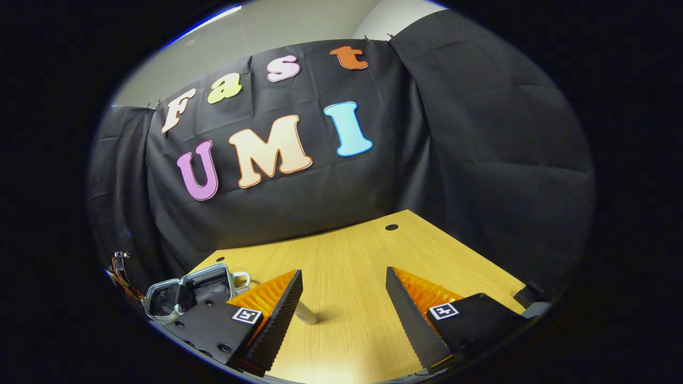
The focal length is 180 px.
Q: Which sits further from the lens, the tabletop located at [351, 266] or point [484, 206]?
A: Point [484, 206]
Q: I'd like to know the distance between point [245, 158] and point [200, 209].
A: 16.9 inches
